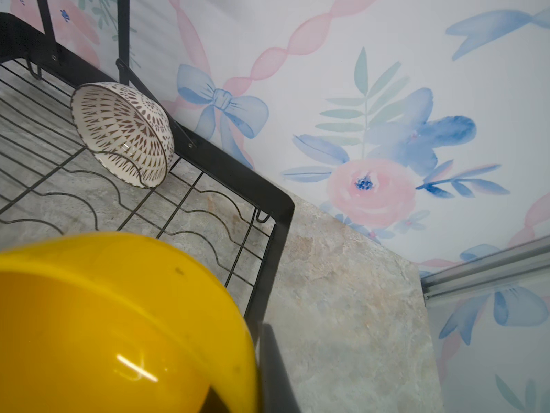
farther from lens, the point at 521,247 or the point at 114,23:
point at 521,247
the point at 453,180 depth (inches):
13.9
the point at 76,46 depth from viewpoint (inches):
12.3
front-most of the point at 194,230, the point at 441,334:
point at 194,230
the point at 30,49 / the point at 453,180 distance (inches):
23.0
